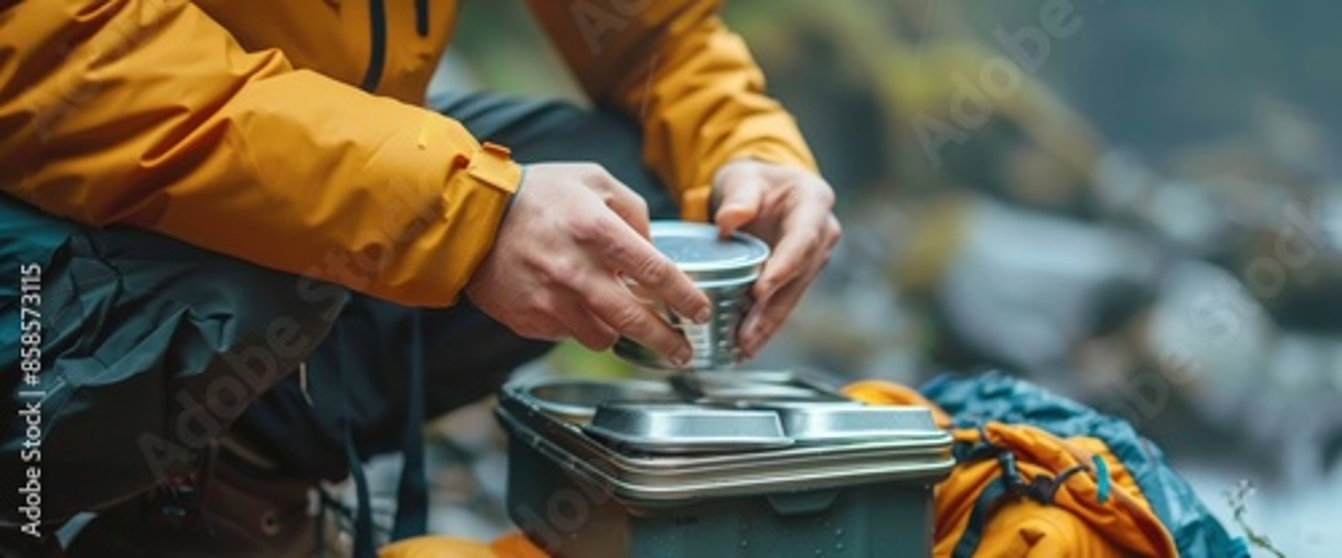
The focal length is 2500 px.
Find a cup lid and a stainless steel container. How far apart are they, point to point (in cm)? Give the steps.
Cup lid: at (707, 248), depth ≈ 142.8 cm
Stainless steel container: at (715, 280), depth ≈ 138.4 cm
Offset in the image plane ≈ 1.9 cm
Depth offset = 142.8 − 138.4 = 4.4 cm
Straight-line distance = √(offset in the image plane² + depth offset²) = √(1.9² + 4.4²) = 4.8 cm
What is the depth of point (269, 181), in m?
1.29
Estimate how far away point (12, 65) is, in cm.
127.0
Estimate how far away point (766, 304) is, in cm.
143.3
